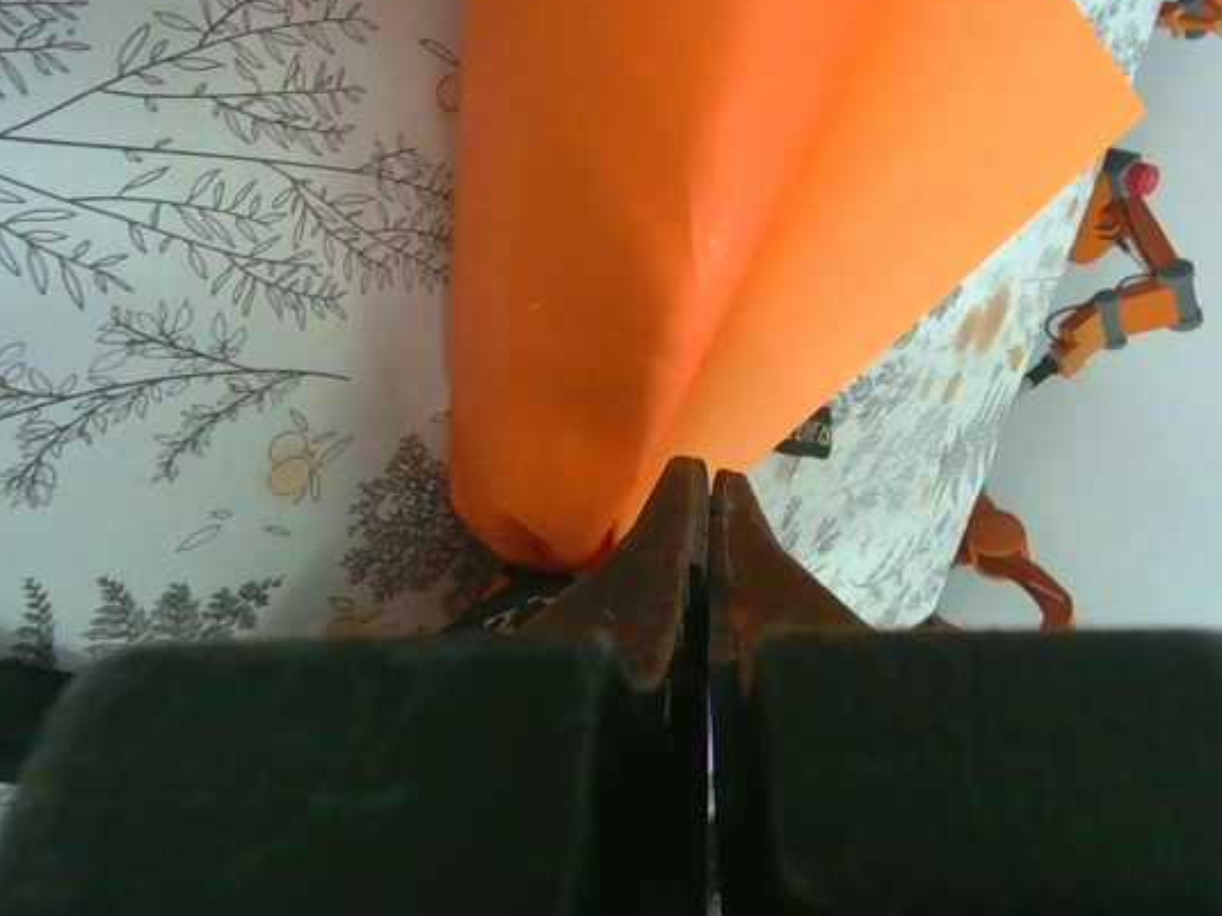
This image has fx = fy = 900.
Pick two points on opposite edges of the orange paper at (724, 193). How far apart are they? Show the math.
True size: about 12.7 cm
Endpoints: (460, 193), (1054, 193)
Size in pixels = 1054 - 460 = 594 px
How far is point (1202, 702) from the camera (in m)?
0.032
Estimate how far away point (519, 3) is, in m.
0.147
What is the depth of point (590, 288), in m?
0.164
